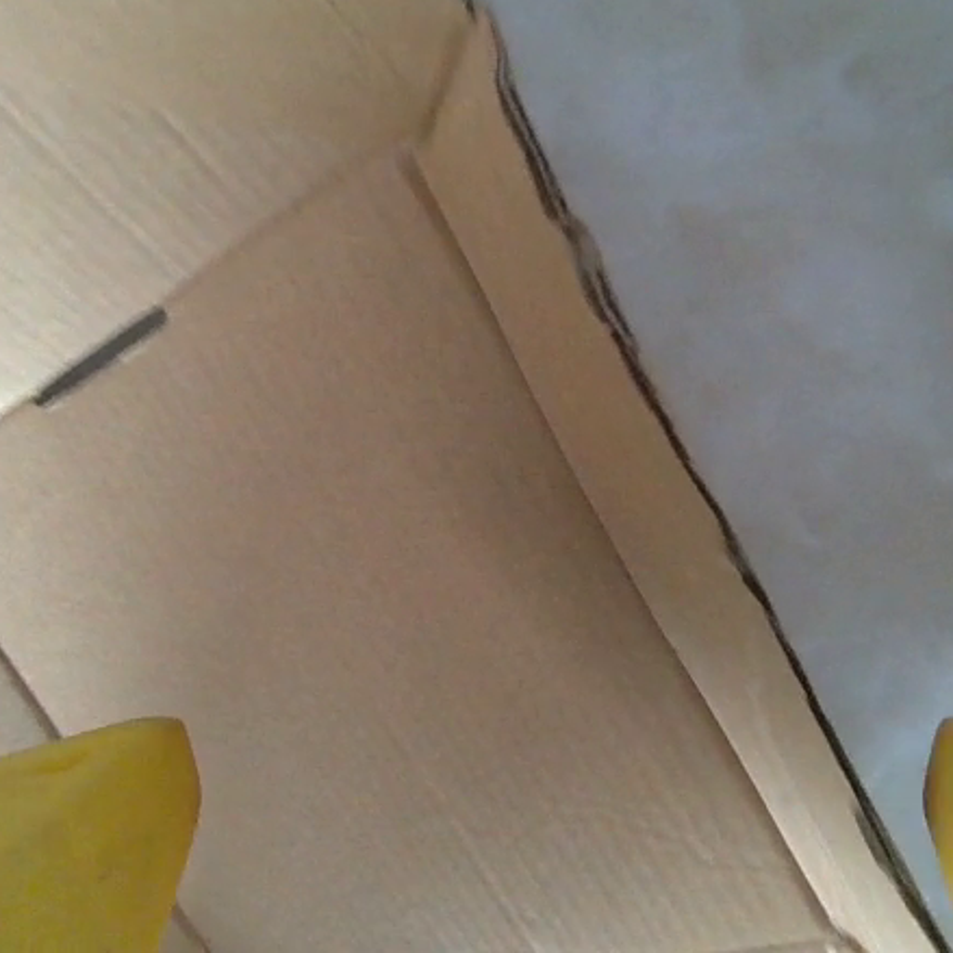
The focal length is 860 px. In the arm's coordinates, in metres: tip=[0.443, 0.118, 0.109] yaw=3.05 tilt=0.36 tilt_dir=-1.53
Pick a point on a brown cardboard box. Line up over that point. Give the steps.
Brown cardboard box: pixel (265, 441)
Where the gripper would land: (581, 563)
Gap right in the image ≈ -0.069 m
Gap up in the image ≈ 0.026 m
Image right, in the arm's axes = (cos(yaw), sin(yaw)) = (cos(3.05), sin(3.05)) = (-0.996, 0.091)
Image up, in the arm's axes = (-sin(yaw), cos(yaw)) = (-0.091, -0.996)
Move = gap right × image right + gap up × image up = -0.069 × (-0.996, 0.091) + 0.026 × (-0.091, -0.996) = (0.066, -0.032) m
Goal = tip + move = (0.443, 0.118) + (0.066, -0.032) = (0.509, 0.086) m
Distance to move = √(0.066² + (-0.032)²) = 0.073 m
Already lined up (within 0.02 m)? 0.073 ≥ 0.02, so no
